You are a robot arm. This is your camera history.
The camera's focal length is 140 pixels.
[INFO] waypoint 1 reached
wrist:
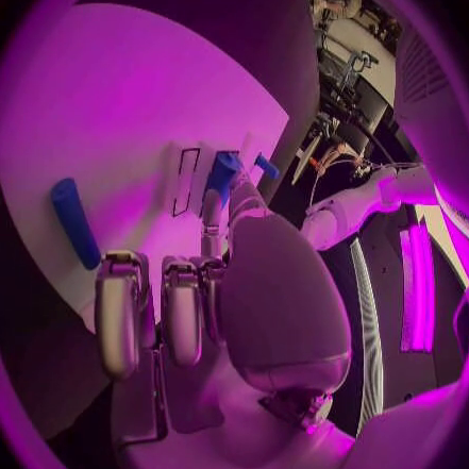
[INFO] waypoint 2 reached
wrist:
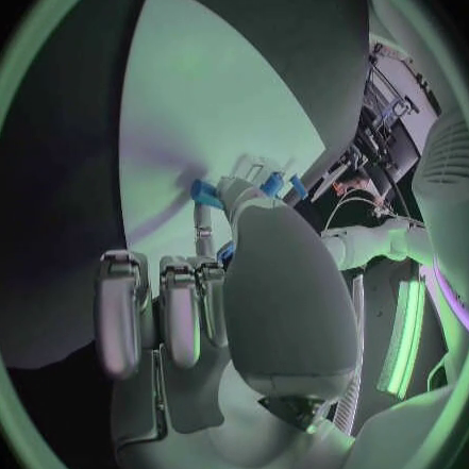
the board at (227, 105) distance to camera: 0.085 metres
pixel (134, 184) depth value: 0.081 metres
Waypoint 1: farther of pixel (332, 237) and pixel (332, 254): Pixel (332, 254)
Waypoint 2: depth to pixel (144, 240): 0.131 metres
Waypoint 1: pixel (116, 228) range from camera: 0.090 metres
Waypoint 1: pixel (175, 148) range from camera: 0.103 metres
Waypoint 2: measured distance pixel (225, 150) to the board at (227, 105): 0.035 metres
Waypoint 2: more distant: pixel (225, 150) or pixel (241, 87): Pixel (225, 150)
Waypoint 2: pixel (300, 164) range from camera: 0.264 metres
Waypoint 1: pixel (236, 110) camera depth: 0.135 metres
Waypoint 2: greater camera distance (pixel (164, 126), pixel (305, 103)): Pixel (305, 103)
